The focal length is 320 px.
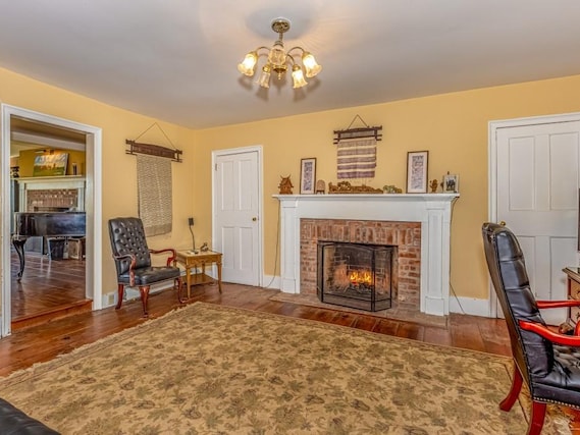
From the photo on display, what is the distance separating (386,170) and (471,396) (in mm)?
2657

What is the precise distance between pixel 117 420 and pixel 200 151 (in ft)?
14.1

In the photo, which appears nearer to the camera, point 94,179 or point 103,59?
point 103,59

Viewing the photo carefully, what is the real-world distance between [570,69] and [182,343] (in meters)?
4.42

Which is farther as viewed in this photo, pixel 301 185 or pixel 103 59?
pixel 301 185

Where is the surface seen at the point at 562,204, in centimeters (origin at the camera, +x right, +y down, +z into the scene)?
(276, -13, 336)

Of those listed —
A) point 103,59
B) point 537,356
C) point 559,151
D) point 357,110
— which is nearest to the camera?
point 537,356

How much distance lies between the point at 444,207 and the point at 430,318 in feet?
4.10

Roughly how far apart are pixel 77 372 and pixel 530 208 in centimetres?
444

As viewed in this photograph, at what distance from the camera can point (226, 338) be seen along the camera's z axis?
2943 millimetres

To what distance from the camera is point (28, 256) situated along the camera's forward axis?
293 inches

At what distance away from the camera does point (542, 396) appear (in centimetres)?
159

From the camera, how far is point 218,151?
5210mm

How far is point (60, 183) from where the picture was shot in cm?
755

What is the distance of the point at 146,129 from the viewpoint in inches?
179

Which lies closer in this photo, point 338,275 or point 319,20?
point 319,20

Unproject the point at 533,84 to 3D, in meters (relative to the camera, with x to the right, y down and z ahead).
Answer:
(2.53, -1.39, 3.43)

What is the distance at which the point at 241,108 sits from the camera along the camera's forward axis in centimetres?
422

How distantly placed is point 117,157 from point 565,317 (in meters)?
5.48

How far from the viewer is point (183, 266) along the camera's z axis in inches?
190

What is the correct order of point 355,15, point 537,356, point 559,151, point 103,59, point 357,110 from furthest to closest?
point 357,110 → point 559,151 → point 103,59 → point 355,15 → point 537,356

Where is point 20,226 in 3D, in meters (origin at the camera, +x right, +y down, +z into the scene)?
(-5.15, 0.17, 5.91)

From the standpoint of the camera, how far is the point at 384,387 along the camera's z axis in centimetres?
219
